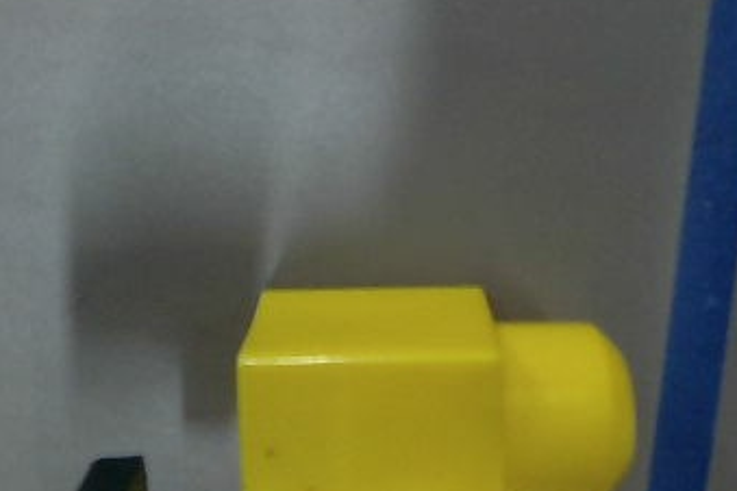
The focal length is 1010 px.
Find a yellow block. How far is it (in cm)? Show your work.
Location: (401, 476)
Edge pixels: (242, 457), (633, 457)
Size in pixels = 633 - 242 = 391 px
Physical size ~ 5.8 cm
Distance from the camera = focal length * physical size / size in pixels = 1010 * 5.8 / 391 = 15.0 cm
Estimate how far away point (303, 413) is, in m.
0.140
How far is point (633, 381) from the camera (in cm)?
17.1
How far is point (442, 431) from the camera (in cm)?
14.1
